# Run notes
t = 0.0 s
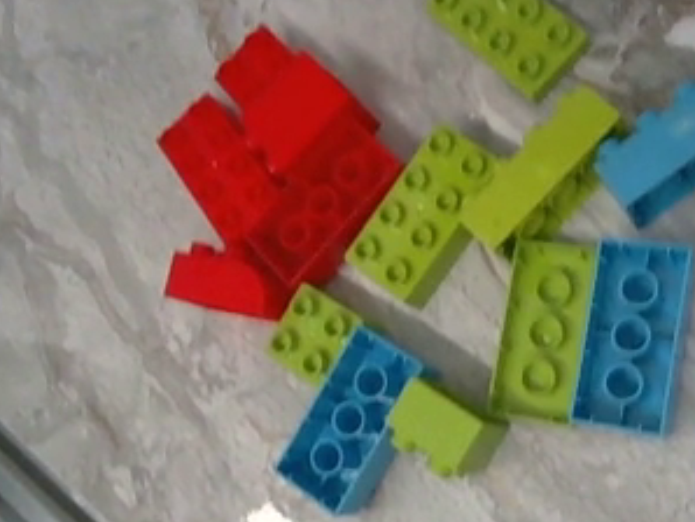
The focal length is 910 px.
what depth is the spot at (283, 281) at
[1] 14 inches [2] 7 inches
[1]
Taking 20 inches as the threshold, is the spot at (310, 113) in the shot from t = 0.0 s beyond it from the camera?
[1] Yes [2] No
[2]
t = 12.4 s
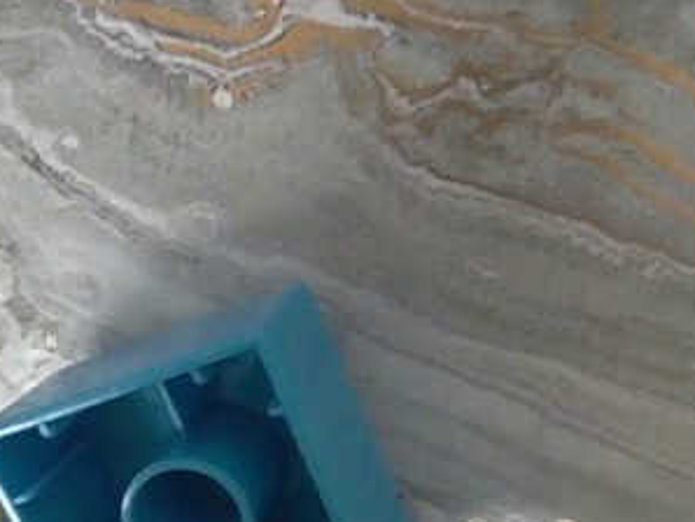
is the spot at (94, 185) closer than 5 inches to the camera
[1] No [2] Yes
[2]
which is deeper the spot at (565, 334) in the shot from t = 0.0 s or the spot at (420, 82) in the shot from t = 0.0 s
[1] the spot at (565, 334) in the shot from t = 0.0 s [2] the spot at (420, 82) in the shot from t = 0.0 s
[2]
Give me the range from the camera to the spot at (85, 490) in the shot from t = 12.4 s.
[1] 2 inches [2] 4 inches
[2]
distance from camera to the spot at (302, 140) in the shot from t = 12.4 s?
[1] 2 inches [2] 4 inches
[2]
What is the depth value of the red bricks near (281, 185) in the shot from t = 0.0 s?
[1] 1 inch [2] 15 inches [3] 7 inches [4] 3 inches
[2]
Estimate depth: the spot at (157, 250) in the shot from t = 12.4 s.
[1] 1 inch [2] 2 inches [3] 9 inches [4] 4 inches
[4]
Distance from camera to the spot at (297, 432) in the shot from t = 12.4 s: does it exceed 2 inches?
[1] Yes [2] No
[1]
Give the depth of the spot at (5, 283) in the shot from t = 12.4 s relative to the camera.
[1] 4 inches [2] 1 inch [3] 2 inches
[1]
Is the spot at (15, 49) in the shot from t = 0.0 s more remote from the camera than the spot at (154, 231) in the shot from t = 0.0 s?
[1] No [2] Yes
[2]
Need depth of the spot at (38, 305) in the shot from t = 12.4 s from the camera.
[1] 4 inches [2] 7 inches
[1]
